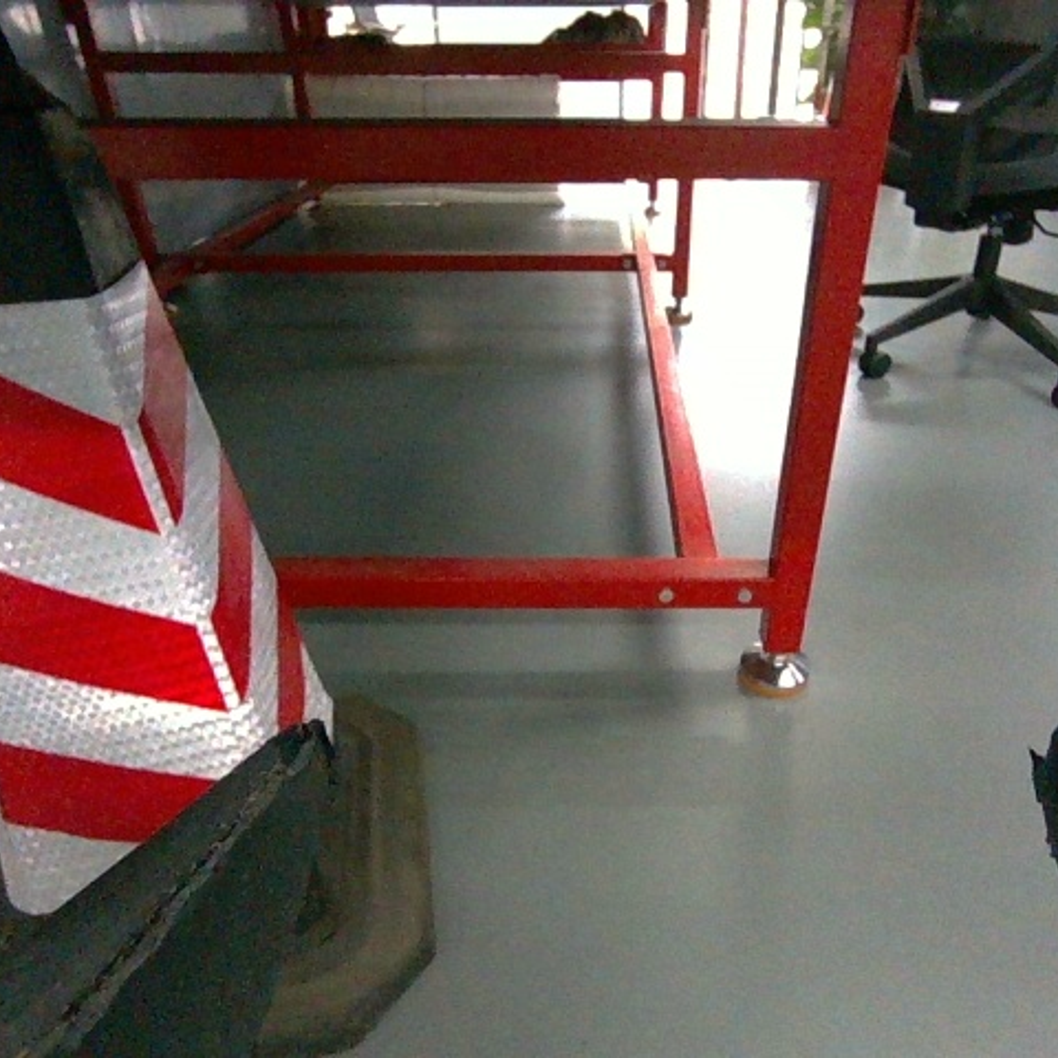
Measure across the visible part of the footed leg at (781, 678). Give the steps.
Physical size ≈ 7.5 cm
Edge pixels: (738, 664), (805, 686)
Size in the image = √((805 − 738)² + (686 − 664)²) = 71 px
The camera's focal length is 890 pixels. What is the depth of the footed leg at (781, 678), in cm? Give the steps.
Distance = focal length × physical size ÷ size in the image = 890 × 7.5 ÷ 71 = 94.0 cm
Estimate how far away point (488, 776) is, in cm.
85.9
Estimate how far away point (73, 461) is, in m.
0.49
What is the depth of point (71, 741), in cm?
56.2
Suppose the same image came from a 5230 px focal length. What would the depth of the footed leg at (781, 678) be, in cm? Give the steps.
Distance = focal length × physical size ÷ size in the image = 5230 × 7.5 ÷ 71 = 552.5 cm
